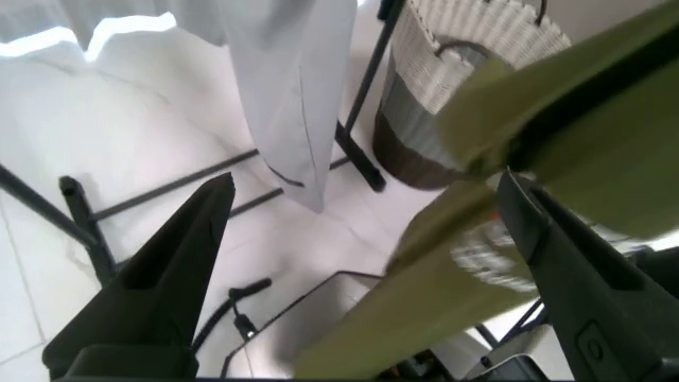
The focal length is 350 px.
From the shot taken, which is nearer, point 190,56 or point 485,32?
point 485,32

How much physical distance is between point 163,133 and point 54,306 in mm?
503

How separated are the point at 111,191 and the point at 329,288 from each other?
0.647m

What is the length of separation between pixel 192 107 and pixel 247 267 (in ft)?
1.753

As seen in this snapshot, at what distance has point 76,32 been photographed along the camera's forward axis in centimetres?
105.3

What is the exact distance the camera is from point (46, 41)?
1.063 m

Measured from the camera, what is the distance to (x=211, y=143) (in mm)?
1023

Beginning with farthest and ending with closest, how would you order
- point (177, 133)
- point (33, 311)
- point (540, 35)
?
point (177, 133), point (540, 35), point (33, 311)

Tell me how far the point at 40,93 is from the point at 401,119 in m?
1.013

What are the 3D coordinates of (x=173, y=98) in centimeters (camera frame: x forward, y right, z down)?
(106.8, -50.2, -29.1)

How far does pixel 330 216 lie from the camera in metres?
0.998

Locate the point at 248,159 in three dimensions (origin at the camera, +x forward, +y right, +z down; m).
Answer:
(1.022, -0.257, -0.096)

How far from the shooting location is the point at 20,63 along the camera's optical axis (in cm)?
101.0

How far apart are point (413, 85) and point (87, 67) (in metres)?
0.984

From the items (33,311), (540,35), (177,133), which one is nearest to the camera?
(33,311)

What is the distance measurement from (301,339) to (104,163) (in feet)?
2.397

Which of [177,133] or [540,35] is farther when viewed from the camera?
[177,133]

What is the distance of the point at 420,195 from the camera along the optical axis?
3.622ft

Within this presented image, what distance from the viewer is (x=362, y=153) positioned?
3.566 ft

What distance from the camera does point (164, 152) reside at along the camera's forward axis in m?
0.977

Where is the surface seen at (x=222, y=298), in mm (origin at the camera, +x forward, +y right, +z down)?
(835, -274, 255)

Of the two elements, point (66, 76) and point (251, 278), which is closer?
point (251, 278)

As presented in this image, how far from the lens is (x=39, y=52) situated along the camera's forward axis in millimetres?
1042
